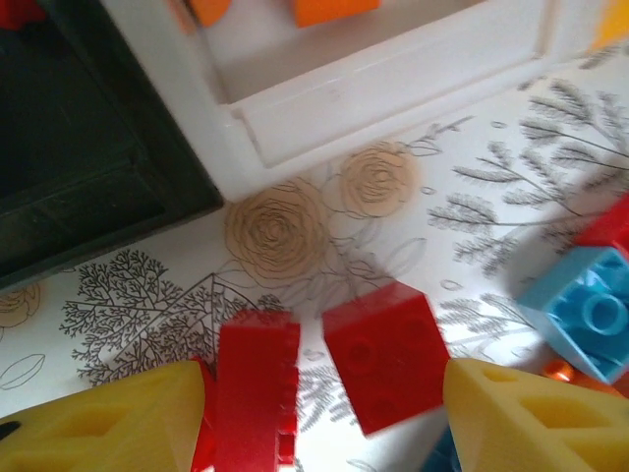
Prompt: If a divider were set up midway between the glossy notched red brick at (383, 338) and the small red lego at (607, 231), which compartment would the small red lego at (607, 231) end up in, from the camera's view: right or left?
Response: right

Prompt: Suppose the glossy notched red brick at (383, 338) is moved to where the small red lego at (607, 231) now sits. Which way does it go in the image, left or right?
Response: right

